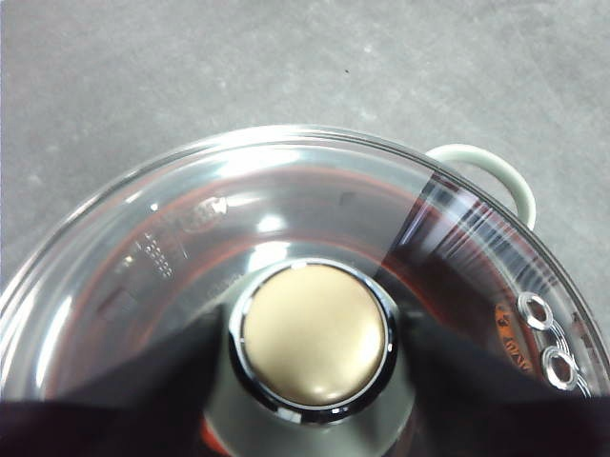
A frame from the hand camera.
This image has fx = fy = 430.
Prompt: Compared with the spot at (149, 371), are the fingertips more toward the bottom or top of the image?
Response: top

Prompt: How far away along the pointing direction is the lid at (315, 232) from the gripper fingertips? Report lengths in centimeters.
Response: 9.5

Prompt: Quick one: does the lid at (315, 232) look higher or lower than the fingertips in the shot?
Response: higher

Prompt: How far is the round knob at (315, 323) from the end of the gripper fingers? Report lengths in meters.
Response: 0.010

